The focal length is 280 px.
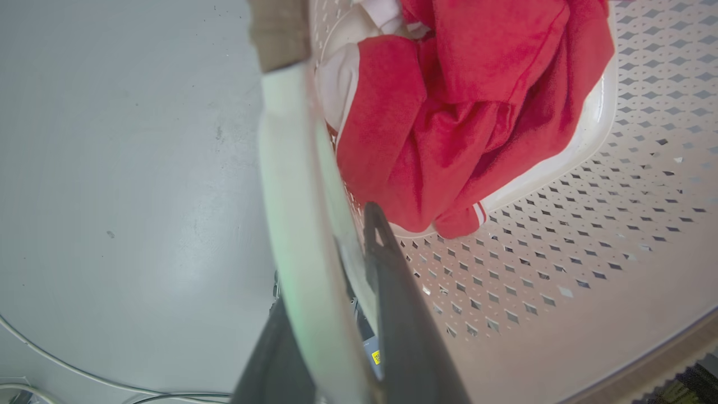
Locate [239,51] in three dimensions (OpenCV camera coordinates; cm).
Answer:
(-17.8, -21.4, 41.1)

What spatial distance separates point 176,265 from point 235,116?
10.47 inches

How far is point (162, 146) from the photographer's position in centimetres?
42.7

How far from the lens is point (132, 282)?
45.0cm

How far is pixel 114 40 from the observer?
1.212 feet

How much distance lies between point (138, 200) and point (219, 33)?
0.30 m

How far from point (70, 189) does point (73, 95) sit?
14.8 cm

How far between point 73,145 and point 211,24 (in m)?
0.28

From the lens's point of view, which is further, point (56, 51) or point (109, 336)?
point (109, 336)

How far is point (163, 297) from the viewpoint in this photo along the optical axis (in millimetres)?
459

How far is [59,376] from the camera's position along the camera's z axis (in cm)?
46.0

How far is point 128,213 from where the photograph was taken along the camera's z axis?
1.467ft

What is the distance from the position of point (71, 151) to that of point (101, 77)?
0.12m

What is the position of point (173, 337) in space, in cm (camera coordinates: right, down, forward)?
(-33.1, 25.9, 48.2)

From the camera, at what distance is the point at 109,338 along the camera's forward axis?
1.529 ft

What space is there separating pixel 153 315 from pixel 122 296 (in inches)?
2.32

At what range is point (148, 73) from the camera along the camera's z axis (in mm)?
392

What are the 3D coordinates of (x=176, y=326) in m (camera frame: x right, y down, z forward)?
(-0.321, 0.236, 0.477)

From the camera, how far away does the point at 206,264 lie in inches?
18.08

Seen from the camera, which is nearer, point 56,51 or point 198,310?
point 56,51
